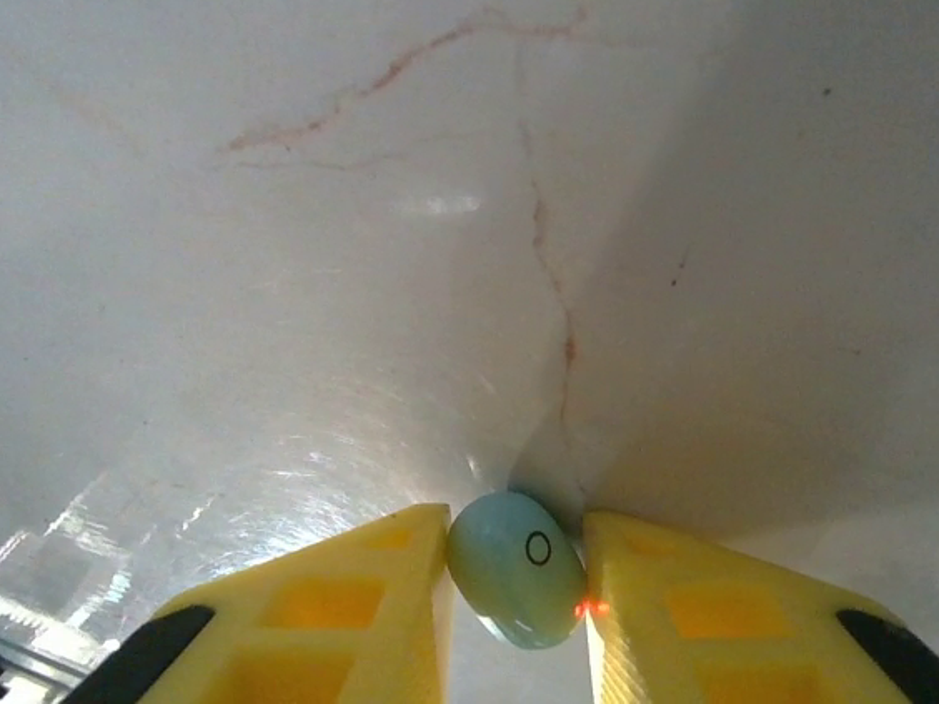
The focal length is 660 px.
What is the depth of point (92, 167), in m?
0.082
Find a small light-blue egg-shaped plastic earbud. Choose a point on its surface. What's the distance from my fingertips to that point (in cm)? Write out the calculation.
Where the fingertips would meet: at (522, 538), depth ≈ 9.4 cm
Small light-blue egg-shaped plastic earbud: at (518, 571), depth ≈ 8.3 cm
Ahead = object depth − fingertip depth = 8.3 − 9.4 = -1.1 cm
Right of the fingertips ≈ -0.1 cm
Down from the fingertips ≈ 0.0 cm
Straight-line distance = √(ahead² + right² + down²) = √((-1.1)² + (-0.1)² + 0.0²) = 1.1 cm
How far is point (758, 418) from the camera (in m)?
0.068
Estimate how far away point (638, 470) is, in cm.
7.9
